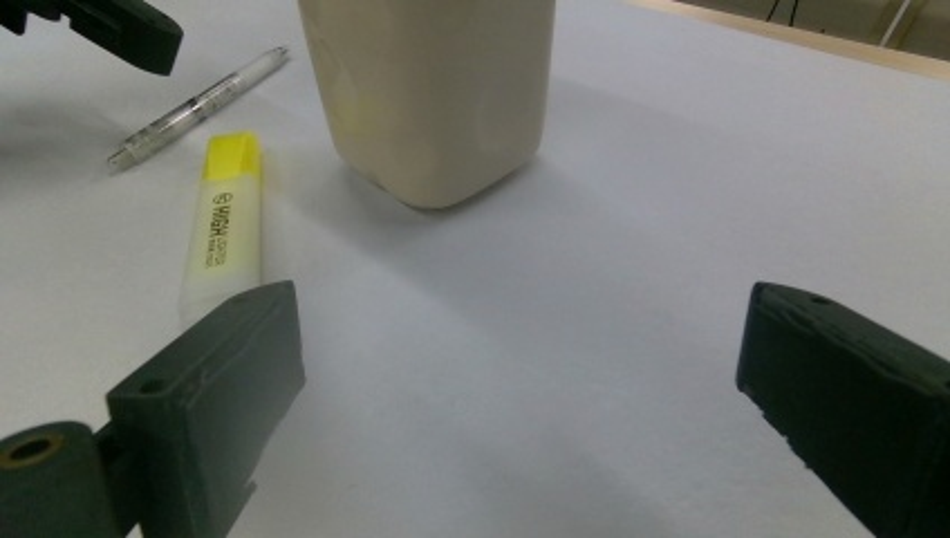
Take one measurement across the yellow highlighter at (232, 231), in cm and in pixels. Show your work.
Real size ≈ 2.5 cm
Edges: (194, 225), (258, 236)
Apparent size = √((258 - 194)² + (236 - 225)²) = 65 px
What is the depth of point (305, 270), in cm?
18.7
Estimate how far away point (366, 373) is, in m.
0.155
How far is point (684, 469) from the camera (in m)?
0.131
